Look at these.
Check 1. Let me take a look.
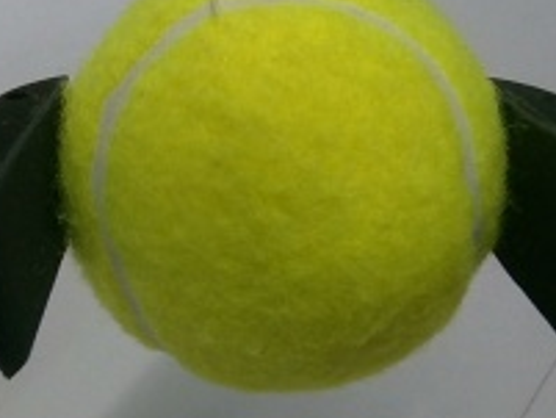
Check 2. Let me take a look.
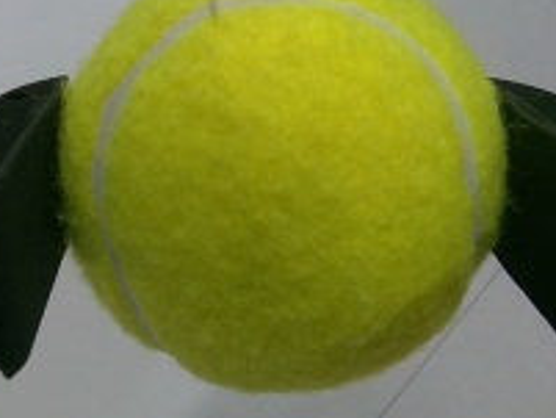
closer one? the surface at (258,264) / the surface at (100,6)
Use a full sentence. Between the surface at (258,264) and the surface at (100,6), the one more in the foreground is the surface at (258,264).
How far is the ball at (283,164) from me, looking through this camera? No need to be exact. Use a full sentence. The range from the camera to the ball at (283,164) is 0.08m.
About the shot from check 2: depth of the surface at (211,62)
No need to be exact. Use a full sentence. The surface at (211,62) is at a depth of 0.08m.
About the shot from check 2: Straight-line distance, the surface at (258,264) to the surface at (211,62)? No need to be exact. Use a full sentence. The straight-line distance between the surface at (258,264) and the surface at (211,62) is 0.03m.
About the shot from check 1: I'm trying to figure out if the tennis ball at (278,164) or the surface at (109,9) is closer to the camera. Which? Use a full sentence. Between the tennis ball at (278,164) and the surface at (109,9), the lens is nearest to the tennis ball at (278,164).
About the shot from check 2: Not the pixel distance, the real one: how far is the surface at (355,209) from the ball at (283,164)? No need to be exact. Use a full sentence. The straight-line distance between the surface at (355,209) and the ball at (283,164) is 0.01m.
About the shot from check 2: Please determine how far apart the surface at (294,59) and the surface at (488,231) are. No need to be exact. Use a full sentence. The real-world distance between the surface at (294,59) and the surface at (488,231) is approximately 0.04m.
